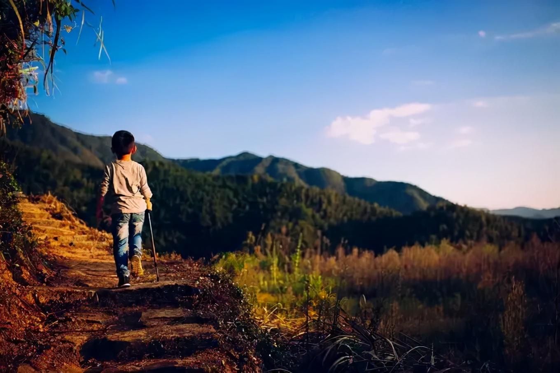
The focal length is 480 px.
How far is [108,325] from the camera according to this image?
14.7ft

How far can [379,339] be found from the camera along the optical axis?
13.3 ft

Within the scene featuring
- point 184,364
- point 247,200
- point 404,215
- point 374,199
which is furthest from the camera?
point 374,199

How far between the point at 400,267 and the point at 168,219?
671 centimetres

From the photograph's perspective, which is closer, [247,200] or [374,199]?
[247,200]

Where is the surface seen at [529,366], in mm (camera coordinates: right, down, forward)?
(3295, 2381, 6328)

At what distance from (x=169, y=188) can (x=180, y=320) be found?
35.2ft

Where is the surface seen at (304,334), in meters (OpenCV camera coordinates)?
(0.25, 1.46, 4.73)

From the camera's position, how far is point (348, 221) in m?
18.1

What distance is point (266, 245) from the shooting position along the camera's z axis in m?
14.7

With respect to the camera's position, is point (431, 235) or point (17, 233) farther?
point (431, 235)

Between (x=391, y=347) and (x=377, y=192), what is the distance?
4139 centimetres

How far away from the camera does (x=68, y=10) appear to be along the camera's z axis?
196 inches

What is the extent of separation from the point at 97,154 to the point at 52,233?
10888 millimetres

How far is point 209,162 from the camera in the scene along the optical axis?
4191cm

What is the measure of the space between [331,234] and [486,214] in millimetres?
6339

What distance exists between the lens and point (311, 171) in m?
44.1

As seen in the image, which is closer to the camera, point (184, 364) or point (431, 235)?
point (184, 364)

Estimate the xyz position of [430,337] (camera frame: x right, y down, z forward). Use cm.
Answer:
(235, 237, 749)

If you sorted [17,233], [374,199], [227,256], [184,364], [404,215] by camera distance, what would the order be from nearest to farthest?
[184,364], [17,233], [227,256], [404,215], [374,199]

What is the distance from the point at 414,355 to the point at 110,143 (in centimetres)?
465

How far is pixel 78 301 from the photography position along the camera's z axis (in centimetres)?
484

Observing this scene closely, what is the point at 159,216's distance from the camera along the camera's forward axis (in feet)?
45.1
